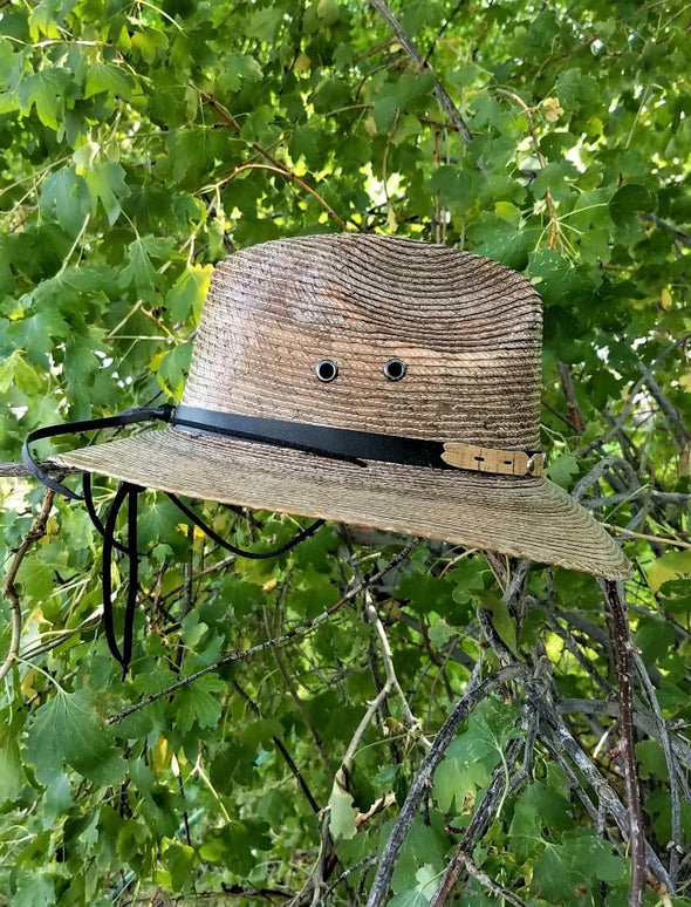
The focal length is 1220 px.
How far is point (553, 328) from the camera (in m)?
0.863
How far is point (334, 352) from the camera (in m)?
0.674
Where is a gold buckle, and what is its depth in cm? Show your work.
Pixel: (493, 459)
Opposite edges: (442, 454), (544, 465)
Span in pixels = √((544 - 442)² + (465 - 454)²) = 103 px
Actual span ≈ 5.7 cm
Distance = focal length · actual span / span in pixels = 1220 · 5.7 / 103 = 67.5 cm
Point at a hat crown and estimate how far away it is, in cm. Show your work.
Pixel: (373, 329)
Opposite edges: (200, 322), (538, 357)
Span in pixels = √((538 - 200)² + (357 - 322)²) = 340 px
Actual span ≈ 19.0 cm
Distance = focal length · actual span / span in pixels = 1220 · 19.0 / 340 = 68.2 cm
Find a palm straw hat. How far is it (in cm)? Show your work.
Pixel: (367, 399)
Opposite edges: (34, 436), (624, 558)
Span in pixels = √((624 - 34)² + (558 - 436)²) = 602 px
Actual span ≈ 33.4 cm
Distance = focal length · actual span / span in pixels = 1220 · 33.4 / 602 = 67.7 cm
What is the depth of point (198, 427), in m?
0.685
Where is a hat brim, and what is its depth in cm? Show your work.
Pixel: (367, 493)
Opposite edges: (57, 456), (620, 550)
Span in pixels = √((620 - 57)² + (550 - 456)²) = 571 px
Actual span ≈ 29.5 cm
Distance = focal length · actual span / span in pixels = 1220 · 29.5 / 571 = 63.0 cm
